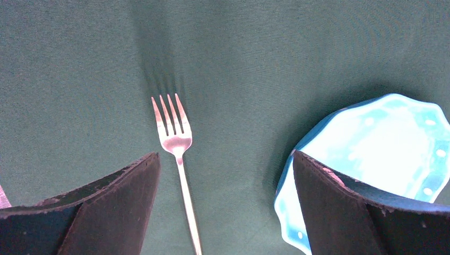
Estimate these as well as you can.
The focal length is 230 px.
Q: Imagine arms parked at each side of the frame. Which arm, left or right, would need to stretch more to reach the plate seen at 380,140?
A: left
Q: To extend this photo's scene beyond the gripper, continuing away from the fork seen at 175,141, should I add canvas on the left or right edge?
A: right
